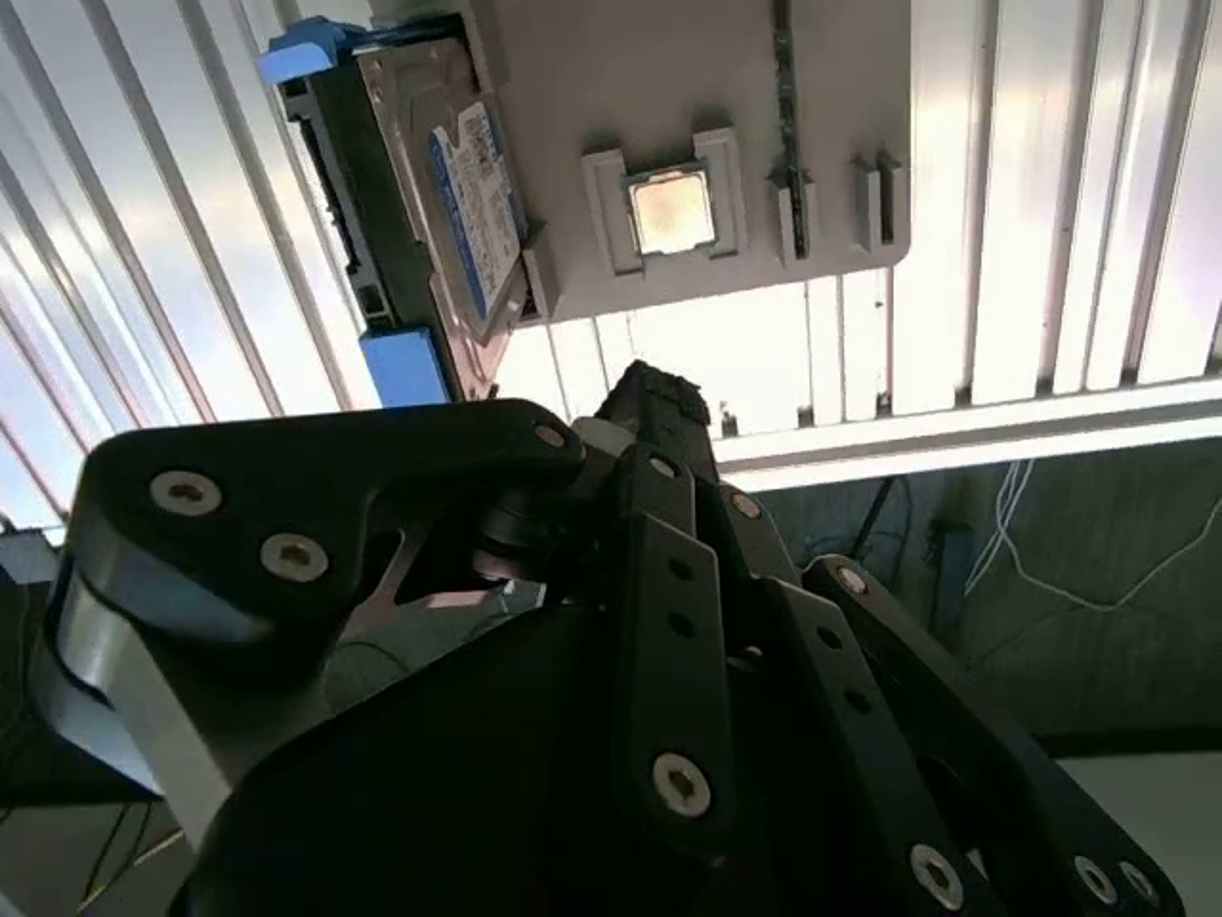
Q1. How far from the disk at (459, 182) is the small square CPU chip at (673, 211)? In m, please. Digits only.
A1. 0.113

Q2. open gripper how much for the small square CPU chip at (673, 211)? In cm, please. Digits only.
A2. 3.5

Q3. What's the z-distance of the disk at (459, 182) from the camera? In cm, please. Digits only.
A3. 24.1

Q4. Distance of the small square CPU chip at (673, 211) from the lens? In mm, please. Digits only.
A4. 324

